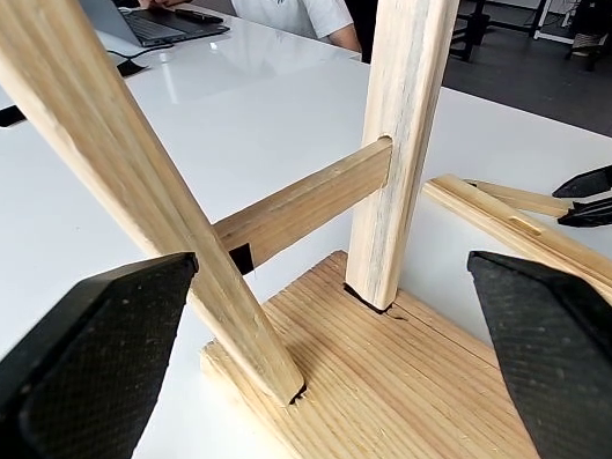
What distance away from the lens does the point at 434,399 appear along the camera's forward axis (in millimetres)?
205

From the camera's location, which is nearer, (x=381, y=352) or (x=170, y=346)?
(x=170, y=346)

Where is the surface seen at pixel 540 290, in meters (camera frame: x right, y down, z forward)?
(0.044, 0.012, 0.064)

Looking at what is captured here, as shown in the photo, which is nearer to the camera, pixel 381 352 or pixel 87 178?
pixel 87 178

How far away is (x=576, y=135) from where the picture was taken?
50.2cm

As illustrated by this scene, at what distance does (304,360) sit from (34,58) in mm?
199

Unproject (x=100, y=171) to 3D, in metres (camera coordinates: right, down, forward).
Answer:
(-0.051, -0.014, 0.090)

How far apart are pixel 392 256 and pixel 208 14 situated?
109.2 cm

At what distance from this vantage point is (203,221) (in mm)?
115

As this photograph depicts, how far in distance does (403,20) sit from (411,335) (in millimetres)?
188

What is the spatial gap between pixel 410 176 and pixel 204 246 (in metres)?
0.125

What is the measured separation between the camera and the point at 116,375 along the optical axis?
0.212 ft

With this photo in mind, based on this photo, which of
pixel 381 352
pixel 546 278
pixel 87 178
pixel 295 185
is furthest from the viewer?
pixel 381 352

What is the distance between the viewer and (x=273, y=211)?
0.501 ft

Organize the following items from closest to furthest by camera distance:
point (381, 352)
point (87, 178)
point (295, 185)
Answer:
point (87, 178), point (295, 185), point (381, 352)

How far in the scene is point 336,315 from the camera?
25.1 cm

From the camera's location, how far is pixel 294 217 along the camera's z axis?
0.162 metres

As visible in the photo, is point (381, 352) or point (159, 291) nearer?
point (159, 291)

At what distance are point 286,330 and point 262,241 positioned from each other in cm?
10.9

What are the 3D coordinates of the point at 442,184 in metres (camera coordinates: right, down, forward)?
(0.154, -0.051, 0.389)

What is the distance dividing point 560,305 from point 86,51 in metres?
0.106

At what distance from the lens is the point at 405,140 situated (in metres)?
0.187

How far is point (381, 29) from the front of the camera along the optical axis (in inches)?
6.83
